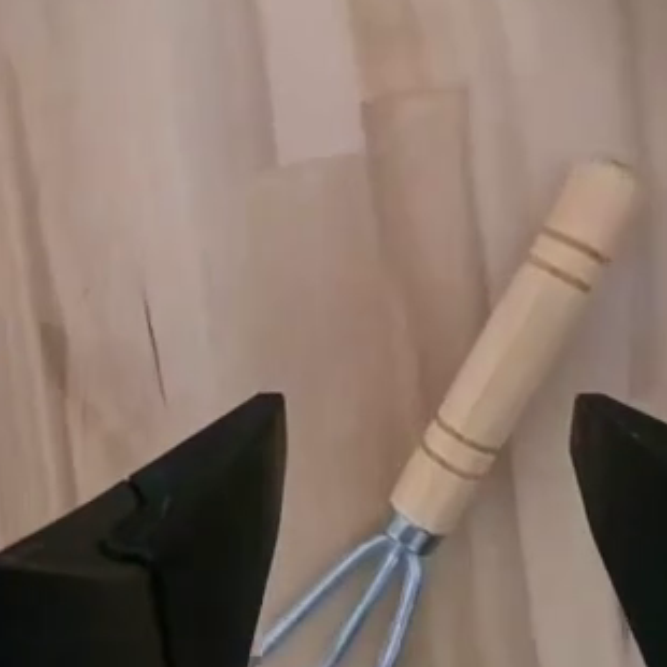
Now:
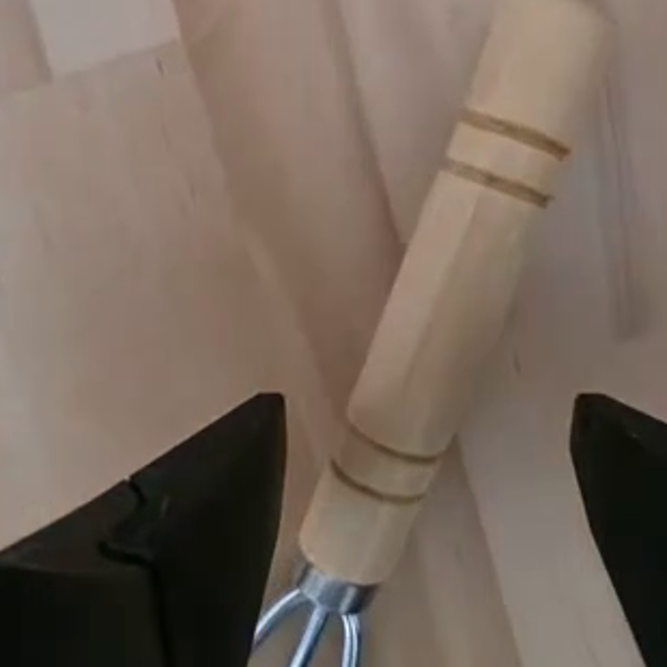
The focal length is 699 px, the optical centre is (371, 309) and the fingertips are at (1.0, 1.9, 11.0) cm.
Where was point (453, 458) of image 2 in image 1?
[505, 455]
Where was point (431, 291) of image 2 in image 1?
[507, 338]
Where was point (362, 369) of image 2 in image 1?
[452, 382]
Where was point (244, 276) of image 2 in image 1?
[380, 311]
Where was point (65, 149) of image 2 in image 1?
[276, 212]
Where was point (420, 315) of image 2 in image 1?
[497, 353]
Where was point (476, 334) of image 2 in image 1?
[533, 372]
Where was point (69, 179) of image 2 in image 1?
[275, 231]
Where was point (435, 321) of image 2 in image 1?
[507, 356]
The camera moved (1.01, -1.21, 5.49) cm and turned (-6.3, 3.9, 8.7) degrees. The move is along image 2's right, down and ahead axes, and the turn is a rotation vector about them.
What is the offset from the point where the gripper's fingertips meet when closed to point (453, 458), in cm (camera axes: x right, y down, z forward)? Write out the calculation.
Same point in image 1: (505, 455)
Lens distortion: small
With the camera's turn undone = (505, 455) rotated by (6.3, -3.9, -8.7) degrees = (469, 358)
Shift in y = 358 - 458 = -100 px
Pixels from centre = 358 - 309 = 49 px
Depth = (focal length * move down - pixels from centre * move ahead) / shift = (699 * (-1.21) - 49 * 5.49) / (-100) = (-845.79 - 269.01) / (-100) = -1114.8 / (-100) = 11.1 cm
Right of the camera = (x - centre x) * depth / focal length = (453 - 371) * 11.1 / 699 = 1.3 cm
Down from the camera = (y - centre y) * depth / focal length = (458 - 309) * 11.1 / 699 = 2.4 cm
Offset = (right, down, depth) - fingertips = (1.3, 2.4, 11.1) - (1.0, 1.9, 11.0) = (0.3, 0.5, 0.1) cm
Is that point where the fingertips would close? yes
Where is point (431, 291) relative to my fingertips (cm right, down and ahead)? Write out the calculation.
Same point in image 1: (507, 338)
Lens distortion: small
With the camera's turn undone = (507, 338) rotated by (6.3, -3.9, -8.7) degrees = (456, 244)
Shift in y = 244 - 291 = -47 px
Pixels from centre = 244 - 309 = -65 px
Depth = (focal length * move down - pixels from centre * move ahead) / shift = (699 * (-1.21) - (-65) * 5.49) / (-47) = (-845.79 - (-356.85)) / (-47) = -488.94 / (-47) = 10.4 cm
Right of the camera = (x - centre x) * depth / focal length = (431 - 371) * 10.4 / 699 = 0.9 cm
Down from the camera = (y - centre y) * depth / focal length = (291 - 309) * 10.4 / 699 = -0.3 cm
Offset = (right, down, depth) - fingertips = (0.9, -0.3, 10.4) - (1.0, 1.9, 11.0) = (-0.1, -2.2, -0.6) cm
Is that point where the fingertips would close? no
